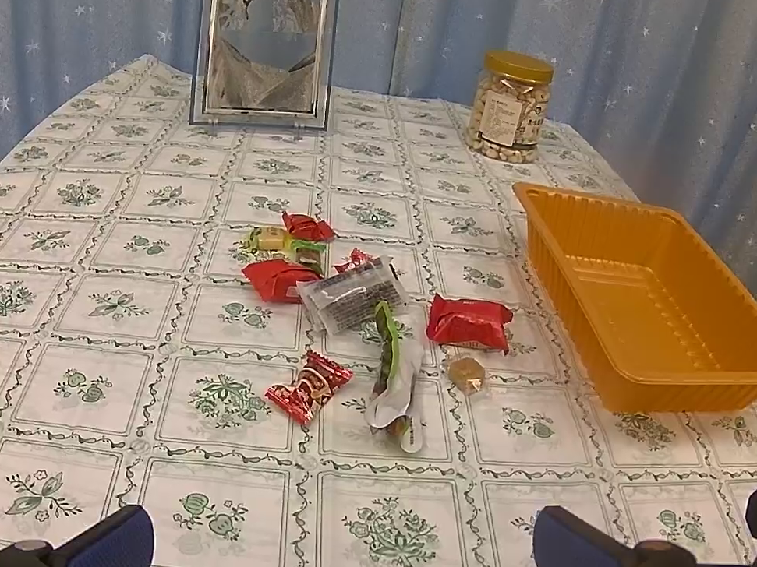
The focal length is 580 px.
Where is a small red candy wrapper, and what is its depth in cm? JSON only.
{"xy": [457, 322], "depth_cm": 42.4}
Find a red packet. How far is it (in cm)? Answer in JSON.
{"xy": [301, 227], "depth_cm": 51.0}
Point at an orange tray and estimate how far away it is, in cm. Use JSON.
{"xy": [664, 329], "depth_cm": 50.1}
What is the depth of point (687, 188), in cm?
98.6
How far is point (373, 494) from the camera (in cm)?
33.3
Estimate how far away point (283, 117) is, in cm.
67.9
